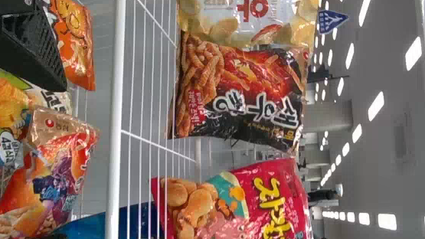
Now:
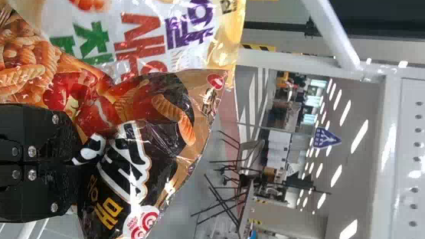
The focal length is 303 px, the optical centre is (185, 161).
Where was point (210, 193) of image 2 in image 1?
hidden
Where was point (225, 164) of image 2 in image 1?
hidden
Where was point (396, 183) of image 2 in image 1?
out of view
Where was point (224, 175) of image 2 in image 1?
hidden
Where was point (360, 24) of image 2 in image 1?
out of view
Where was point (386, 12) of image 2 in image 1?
out of view
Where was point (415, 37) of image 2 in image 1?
out of view
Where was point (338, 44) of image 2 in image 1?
out of view
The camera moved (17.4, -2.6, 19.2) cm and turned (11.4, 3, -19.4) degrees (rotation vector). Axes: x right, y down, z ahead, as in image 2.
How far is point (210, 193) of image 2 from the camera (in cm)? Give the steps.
In image 1: hidden, so can't triangulate
Estimated depth ≈ 508.3 cm
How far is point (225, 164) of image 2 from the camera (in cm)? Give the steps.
In image 1: hidden, so can't triangulate
Estimated depth ≈ 533.8 cm
